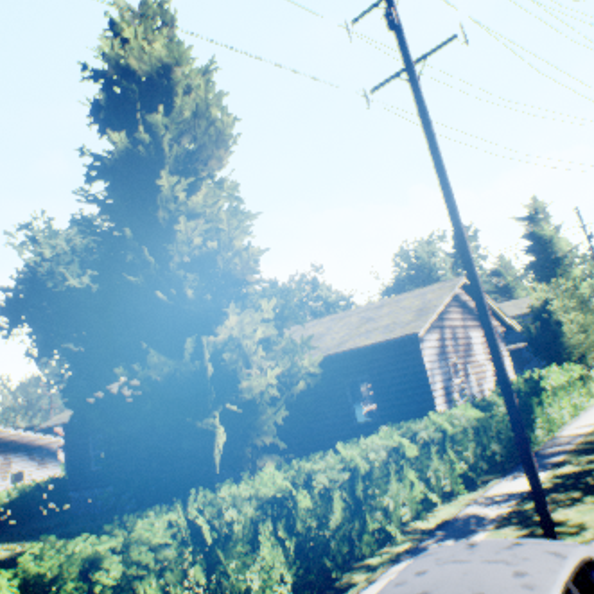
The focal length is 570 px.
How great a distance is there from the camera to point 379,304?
25.1m

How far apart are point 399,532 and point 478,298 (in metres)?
6.08

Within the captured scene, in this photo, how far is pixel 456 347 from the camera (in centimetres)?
2245

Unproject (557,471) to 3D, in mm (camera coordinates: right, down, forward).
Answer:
(6781, 4482, 15954)

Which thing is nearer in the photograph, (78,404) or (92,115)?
(78,404)

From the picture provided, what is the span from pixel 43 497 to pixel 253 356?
20601mm

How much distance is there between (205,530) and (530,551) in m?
4.53

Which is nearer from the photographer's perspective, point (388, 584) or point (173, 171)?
point (388, 584)

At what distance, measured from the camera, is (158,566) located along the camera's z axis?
7303 millimetres

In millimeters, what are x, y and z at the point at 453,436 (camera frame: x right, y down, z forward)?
(4179, 3712, 16245)

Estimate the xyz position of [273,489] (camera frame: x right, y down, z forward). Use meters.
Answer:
(-0.41, 3.05, 9.59)

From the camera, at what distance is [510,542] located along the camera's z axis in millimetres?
5154

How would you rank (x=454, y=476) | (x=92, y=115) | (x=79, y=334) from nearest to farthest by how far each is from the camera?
(x=454, y=476)
(x=92, y=115)
(x=79, y=334)

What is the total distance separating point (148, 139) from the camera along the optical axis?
62.9 feet

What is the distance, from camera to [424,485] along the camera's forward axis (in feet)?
47.7

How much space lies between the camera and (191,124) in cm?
2186

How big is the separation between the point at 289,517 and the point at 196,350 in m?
10.4

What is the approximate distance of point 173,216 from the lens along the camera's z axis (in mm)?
20895

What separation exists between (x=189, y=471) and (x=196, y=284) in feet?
19.3

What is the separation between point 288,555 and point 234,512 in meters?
1.96

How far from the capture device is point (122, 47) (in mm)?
22241

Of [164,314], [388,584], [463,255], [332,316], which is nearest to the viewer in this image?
[388,584]
